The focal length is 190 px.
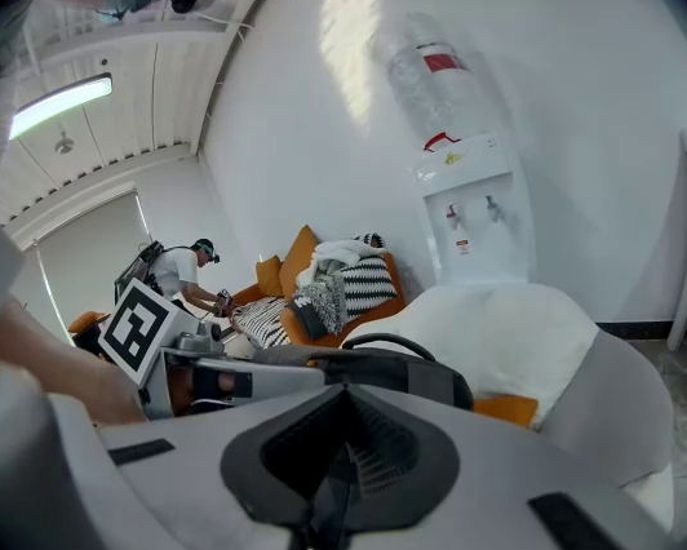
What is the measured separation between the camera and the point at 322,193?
1196 millimetres

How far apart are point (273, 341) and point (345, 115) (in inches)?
47.36

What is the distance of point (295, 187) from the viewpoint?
134.4 centimetres

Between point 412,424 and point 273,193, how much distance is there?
1778mm

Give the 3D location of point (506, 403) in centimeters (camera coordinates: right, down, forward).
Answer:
(31.9, 24.7, 26.3)

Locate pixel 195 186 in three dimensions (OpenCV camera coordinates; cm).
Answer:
(-214.4, -130.9, 234.6)

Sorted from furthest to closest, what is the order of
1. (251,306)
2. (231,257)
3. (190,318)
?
(231,257) > (251,306) > (190,318)

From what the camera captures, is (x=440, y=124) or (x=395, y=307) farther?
(x=395, y=307)

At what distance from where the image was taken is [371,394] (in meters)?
0.090

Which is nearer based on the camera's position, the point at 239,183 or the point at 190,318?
the point at 190,318

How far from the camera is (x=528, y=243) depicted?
0.374 metres

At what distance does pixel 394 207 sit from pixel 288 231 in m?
1.000

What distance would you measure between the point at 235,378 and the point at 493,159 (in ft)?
1.971

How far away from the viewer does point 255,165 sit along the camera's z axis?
1568mm

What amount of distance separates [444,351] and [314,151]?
4.057ft

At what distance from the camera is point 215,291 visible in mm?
2444

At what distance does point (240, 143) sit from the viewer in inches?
62.71

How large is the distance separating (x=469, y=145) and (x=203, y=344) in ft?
2.013

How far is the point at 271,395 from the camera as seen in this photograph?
0.128 meters

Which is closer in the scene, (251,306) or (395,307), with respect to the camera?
(395,307)

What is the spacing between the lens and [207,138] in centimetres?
204.5

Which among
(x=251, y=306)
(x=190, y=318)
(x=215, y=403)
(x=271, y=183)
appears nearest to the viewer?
(x=215, y=403)

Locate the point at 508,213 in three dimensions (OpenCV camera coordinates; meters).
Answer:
(0.406, -0.159, 0.387)
